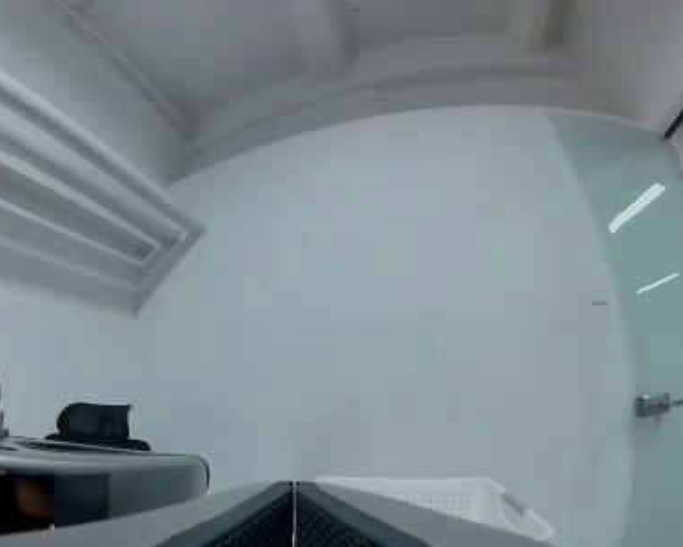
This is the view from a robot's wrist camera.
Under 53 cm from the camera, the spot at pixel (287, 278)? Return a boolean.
false

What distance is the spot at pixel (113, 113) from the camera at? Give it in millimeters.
I'd estimate 1297 mm.

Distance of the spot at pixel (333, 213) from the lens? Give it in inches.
Approximately 50.6 in.

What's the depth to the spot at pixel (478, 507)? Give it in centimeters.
That's 40.1 cm.

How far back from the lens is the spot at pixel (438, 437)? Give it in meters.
Around 0.874 m.

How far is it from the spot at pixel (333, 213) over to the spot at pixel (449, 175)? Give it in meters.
roughly 0.555 m

